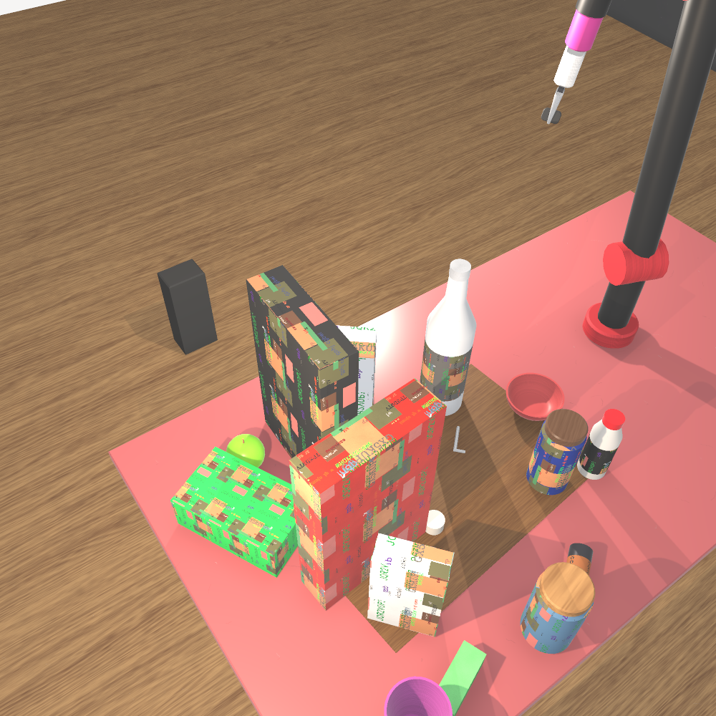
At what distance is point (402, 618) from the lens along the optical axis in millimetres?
947

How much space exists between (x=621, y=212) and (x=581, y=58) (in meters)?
0.427

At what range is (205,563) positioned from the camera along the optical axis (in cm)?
102.9

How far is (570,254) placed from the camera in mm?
1506

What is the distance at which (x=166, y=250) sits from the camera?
2.868 metres

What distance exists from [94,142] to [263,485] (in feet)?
9.421

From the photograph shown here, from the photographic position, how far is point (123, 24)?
13.999ft

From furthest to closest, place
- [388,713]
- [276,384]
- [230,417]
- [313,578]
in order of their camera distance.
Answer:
[230,417] → [276,384] → [313,578] → [388,713]

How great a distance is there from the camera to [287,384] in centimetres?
99.9

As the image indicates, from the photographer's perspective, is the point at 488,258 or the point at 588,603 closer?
the point at 588,603

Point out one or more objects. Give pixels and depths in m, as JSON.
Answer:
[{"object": "box", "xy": [240, 510], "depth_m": 1.010}, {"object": "jar", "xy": [557, 607], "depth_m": 0.856}]

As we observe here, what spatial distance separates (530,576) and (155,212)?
2.480 metres

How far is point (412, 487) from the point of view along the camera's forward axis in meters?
0.921

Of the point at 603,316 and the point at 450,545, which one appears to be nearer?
the point at 450,545

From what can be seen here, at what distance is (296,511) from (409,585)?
16.6 cm

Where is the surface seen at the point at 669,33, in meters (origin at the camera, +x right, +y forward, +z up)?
(1.799, 4.120, 1.874)

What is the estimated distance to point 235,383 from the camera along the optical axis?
2.405 metres

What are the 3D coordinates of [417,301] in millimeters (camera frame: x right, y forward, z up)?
(116, 1403, 110)
